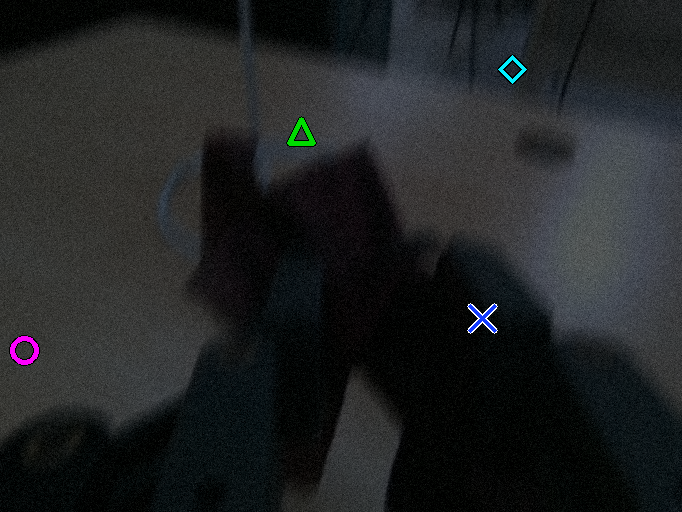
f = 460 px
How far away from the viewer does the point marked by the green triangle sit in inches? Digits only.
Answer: 15.3
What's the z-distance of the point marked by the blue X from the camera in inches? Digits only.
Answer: 3.1
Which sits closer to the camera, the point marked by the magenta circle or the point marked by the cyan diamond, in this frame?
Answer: point marked by the magenta circle
